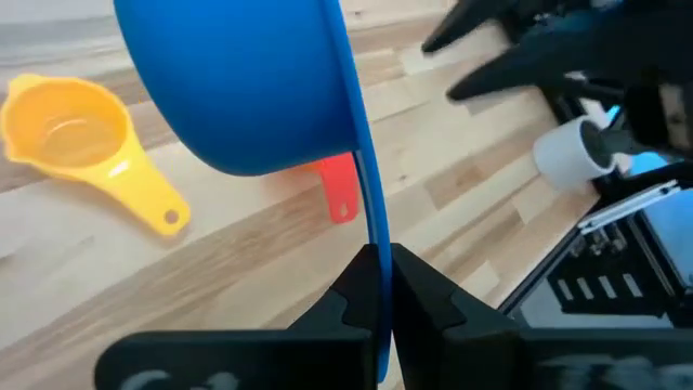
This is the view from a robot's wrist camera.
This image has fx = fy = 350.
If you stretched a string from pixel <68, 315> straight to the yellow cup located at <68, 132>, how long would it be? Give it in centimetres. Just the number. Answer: 13.4
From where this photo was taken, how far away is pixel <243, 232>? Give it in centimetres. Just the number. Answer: 31.6
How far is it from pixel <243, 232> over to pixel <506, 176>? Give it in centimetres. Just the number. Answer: 40.2
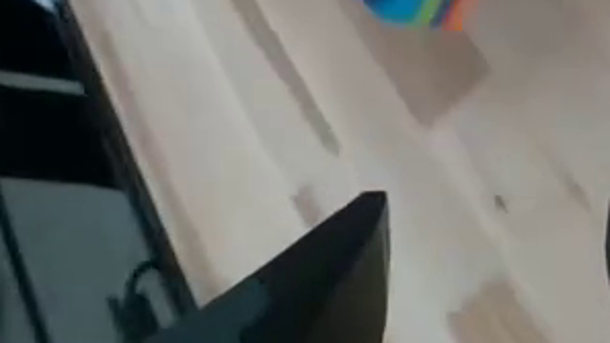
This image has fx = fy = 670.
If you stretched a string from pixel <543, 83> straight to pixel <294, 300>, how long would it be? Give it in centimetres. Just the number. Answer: 23.2
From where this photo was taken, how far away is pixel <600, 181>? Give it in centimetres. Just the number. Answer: 25.6
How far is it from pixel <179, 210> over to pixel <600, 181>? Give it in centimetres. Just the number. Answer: 26.5
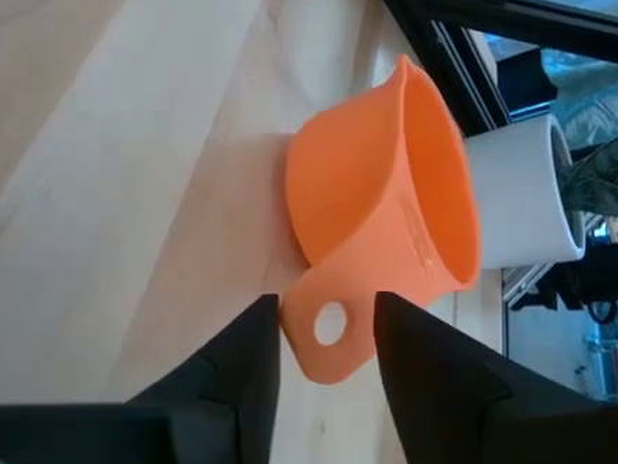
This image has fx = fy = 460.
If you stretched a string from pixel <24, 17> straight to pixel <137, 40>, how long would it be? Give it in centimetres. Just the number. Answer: 3.6
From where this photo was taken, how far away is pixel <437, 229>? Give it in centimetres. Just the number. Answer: 19.6
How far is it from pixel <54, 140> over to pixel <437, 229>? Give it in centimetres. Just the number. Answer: 14.7
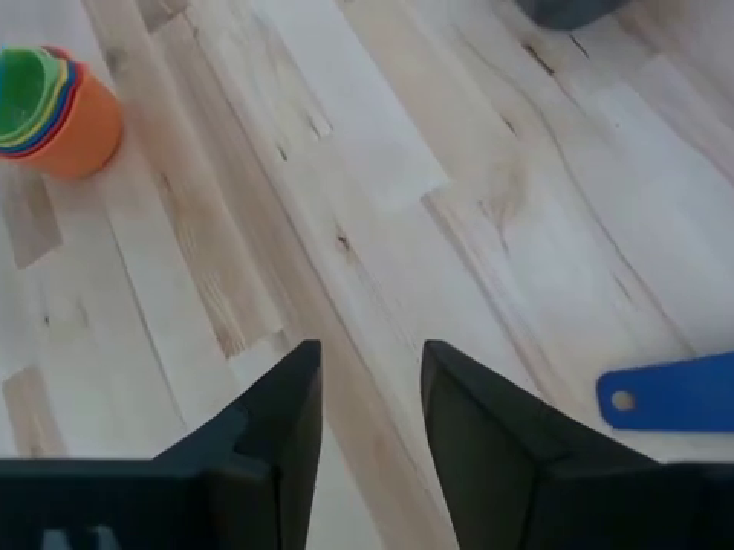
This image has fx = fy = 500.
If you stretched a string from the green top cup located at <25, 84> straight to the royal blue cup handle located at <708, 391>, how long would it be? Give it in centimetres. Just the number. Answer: 42.5
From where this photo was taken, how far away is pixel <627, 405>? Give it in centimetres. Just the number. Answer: 25.2
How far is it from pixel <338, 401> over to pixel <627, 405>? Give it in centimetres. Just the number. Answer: 14.9
